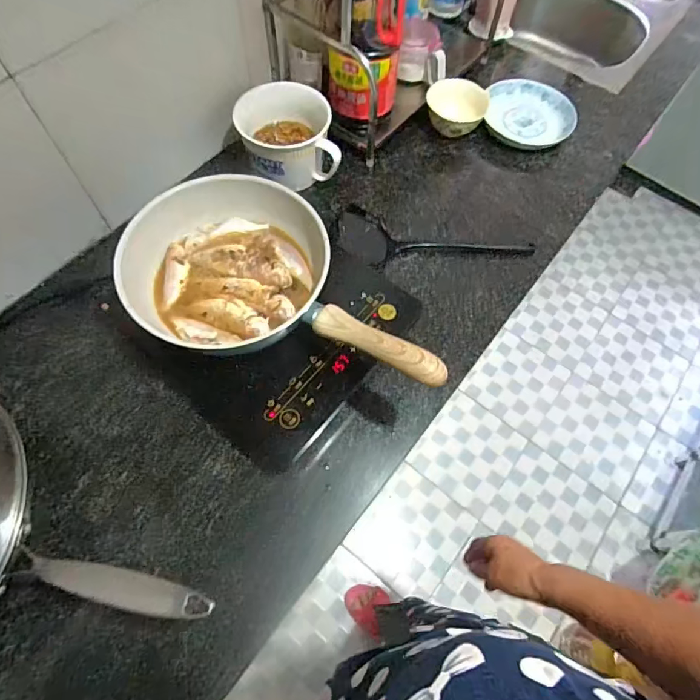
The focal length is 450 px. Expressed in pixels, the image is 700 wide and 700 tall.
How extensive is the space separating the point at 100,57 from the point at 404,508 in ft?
4.084

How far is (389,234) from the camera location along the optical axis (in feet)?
2.446

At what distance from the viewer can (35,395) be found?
60.5cm

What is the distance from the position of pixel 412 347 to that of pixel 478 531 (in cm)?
104.9

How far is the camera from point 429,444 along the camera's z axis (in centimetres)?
143.0

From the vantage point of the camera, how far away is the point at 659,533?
125.1 centimetres

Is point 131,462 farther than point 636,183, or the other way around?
point 636,183

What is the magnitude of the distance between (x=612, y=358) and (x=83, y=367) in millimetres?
1576

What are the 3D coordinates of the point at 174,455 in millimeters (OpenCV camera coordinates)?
(-223, 134, 577)

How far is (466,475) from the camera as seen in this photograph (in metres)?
1.402

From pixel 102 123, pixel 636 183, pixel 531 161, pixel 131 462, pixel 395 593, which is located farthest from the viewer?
pixel 636 183

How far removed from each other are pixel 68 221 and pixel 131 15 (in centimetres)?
29.5

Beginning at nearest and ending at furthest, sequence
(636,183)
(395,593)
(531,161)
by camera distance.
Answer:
1. (531,161)
2. (395,593)
3. (636,183)

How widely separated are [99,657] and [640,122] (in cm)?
116.7

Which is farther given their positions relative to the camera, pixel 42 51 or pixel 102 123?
pixel 102 123

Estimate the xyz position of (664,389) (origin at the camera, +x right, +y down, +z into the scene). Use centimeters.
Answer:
(105.8, 13.1, 152.6)

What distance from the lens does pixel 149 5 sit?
605 millimetres

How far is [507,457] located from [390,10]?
1210 mm

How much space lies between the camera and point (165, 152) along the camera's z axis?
734mm

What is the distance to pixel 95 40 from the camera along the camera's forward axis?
57.9 centimetres

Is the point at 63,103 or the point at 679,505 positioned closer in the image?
the point at 63,103

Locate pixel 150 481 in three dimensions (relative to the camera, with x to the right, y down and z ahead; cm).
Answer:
(-24.8, 16.3, 56.3)

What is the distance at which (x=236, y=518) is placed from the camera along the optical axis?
546 mm
